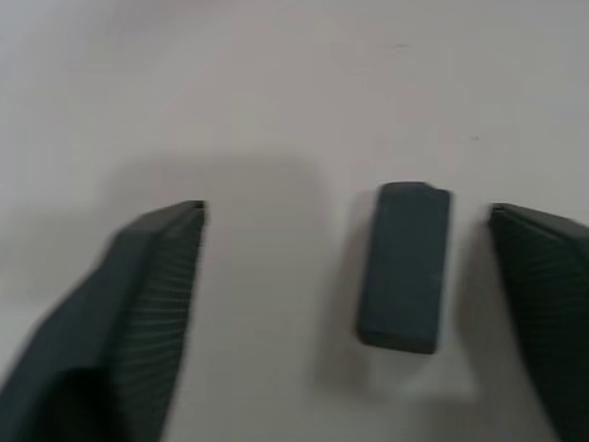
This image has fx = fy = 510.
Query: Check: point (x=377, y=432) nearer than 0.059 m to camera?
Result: no
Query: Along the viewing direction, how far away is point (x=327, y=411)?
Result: About 9.1 cm from the camera.
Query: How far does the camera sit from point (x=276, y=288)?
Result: 10.2 cm, roughly.
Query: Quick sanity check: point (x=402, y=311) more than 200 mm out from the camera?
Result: no
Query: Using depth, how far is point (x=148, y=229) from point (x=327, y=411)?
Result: The distance is about 4.5 cm.
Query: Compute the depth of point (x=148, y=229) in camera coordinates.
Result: I'd say 8.0 cm.
